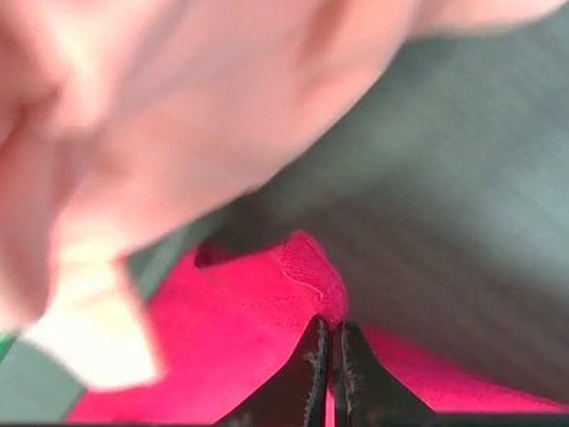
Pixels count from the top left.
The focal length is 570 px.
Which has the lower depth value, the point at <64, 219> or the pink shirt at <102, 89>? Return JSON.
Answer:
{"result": "pink shirt at <102, 89>"}
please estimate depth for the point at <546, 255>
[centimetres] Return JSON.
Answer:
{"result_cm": 20.9}
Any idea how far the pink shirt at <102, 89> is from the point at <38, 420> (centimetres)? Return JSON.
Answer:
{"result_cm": 23.9}
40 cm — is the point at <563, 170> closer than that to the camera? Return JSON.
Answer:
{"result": true}
